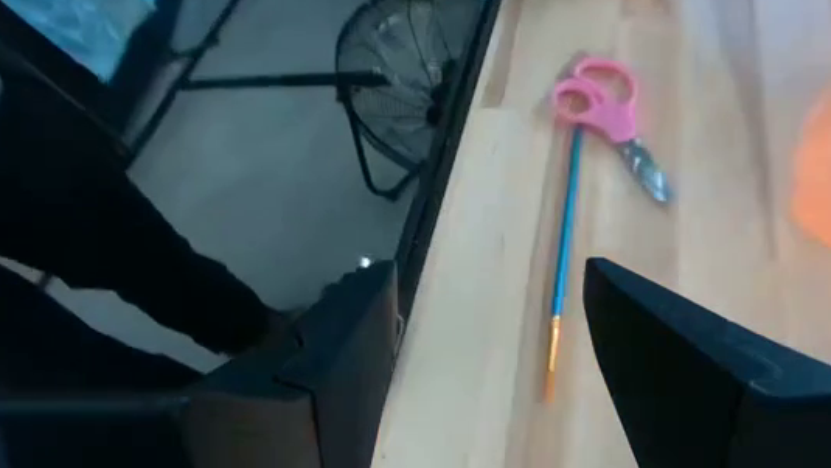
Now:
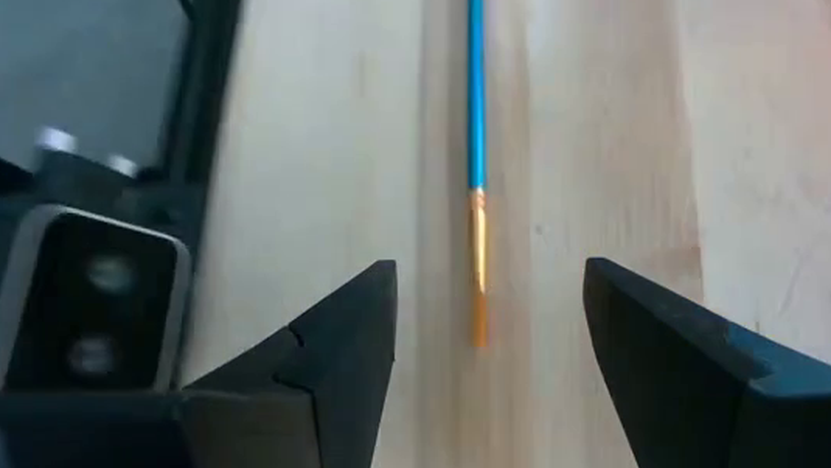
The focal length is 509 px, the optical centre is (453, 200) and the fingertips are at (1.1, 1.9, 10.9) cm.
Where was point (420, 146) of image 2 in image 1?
[528, 289]
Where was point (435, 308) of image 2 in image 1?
[524, 381]
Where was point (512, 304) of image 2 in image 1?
[567, 376]
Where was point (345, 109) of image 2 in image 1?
[490, 265]
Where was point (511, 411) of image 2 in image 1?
[559, 440]
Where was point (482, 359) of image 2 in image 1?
[546, 411]
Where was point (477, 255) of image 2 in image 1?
[551, 350]
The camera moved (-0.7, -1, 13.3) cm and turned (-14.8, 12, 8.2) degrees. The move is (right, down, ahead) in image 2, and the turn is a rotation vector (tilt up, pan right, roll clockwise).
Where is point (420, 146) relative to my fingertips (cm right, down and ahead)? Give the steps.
In image 1: (528, 289)
Lens distortion: small
Corrected for the turn = (528, 289) rotated by (14.8, -12, -8.2) degrees = (423, 153)
Parallax in y = 153 - 146 = 7 px, too small to triangulate
Depth by eye ~ 14.7 cm
Right of the camera = (x - centre x) * depth / focal length = (420 - 453) * 14.7 / 509 = -1.0 cm
Down from the camera = (y - centre y) * depth / focal length = (146 - 200) * 14.7 / 509 = -1.6 cm
From the fingertips = (right, down, depth) - fingertips = (-1.0, -1.6, 14.7) - (1.1, 1.9, 10.9) = (-2.1, -3.5, 3.8) cm
Is that point where the fingertips would close? no
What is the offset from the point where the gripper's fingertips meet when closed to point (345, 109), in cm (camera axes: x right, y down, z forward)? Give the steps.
In image 1: (490, 265)
Lens distortion: small
Corrected for the turn = (490, 265) rotated by (14.8, -12, -8.2) degrees = (382, 134)
Parallax in x = 382 - 345 = 37 px
Pixels from centre = 382 - 453 = -71 px
Depth = (focal length * move right - pixels from centre * move ahead) / parallax = (509 * (-0.7) - (-71) * 13.3) / 37 = (-356.3 - (-944.3)) / 37 = 588 / 37 = 15.9 cm
Right of the camera = (x - centre x) * depth / focal length = (345 - 453) * 15.9 / 509 = -3.4 cm
Down from the camera = (y - centre y) * depth / focal length = (109 - 200) * 15.9 / 509 = -2.8 cm
From the fingertips = (right, down, depth) - fingertips = (-3.4, -2.8, 15.9) - (1.1, 1.9, 10.9) = (-4.5, -4.7, 5.0) cm
Is that point where the fingertips would close? no
